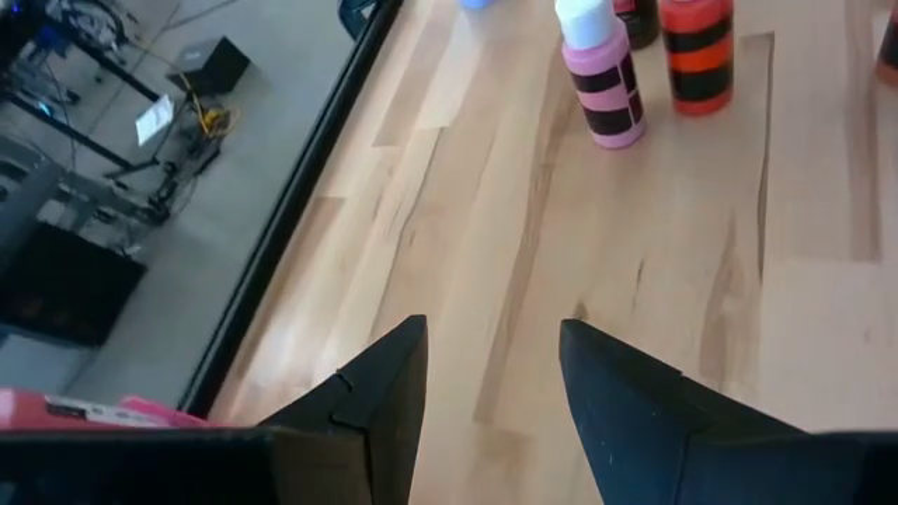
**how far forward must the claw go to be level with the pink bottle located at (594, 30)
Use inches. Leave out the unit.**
6.0

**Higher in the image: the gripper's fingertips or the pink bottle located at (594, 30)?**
the pink bottle located at (594, 30)

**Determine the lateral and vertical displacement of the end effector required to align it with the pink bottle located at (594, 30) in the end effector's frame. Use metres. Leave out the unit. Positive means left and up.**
(-0.059, 0.085)

